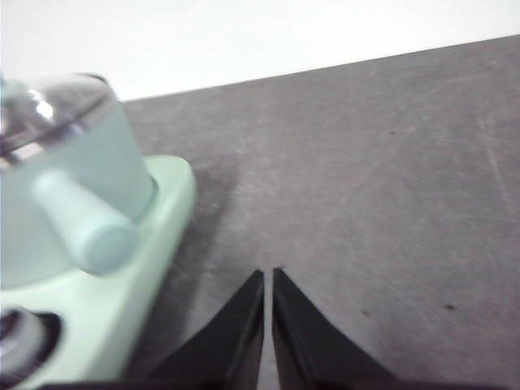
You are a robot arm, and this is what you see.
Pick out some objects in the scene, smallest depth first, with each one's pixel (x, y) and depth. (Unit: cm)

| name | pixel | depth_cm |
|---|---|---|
| light green toy stove | [92, 228] | 16.8 |
| light green toy pot | [76, 184] | 22.1 |

